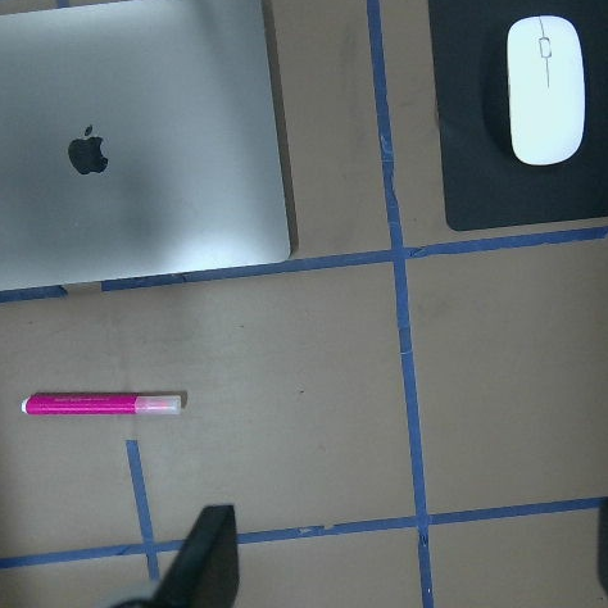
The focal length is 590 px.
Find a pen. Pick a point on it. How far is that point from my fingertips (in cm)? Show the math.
Where the fingertips would meet: at (414, 519), depth ≈ 16.0 cm
Pen: at (104, 405), depth ≈ 50.5 cm
Ahead = object depth − fingertip depth = 50.5 − 16.0 = 34.5 cm
Right of the fingertips ≈ -24.1 cm
Down from the fingertips ≈ 3.4 cm
Straight-line distance = √(ahead² + right² + down²) = √(34.5² + (-24.1)² + 3.4²) = 42.2 cm
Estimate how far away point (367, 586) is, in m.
0.542
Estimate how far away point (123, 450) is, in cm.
52.0
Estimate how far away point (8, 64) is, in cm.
46.3
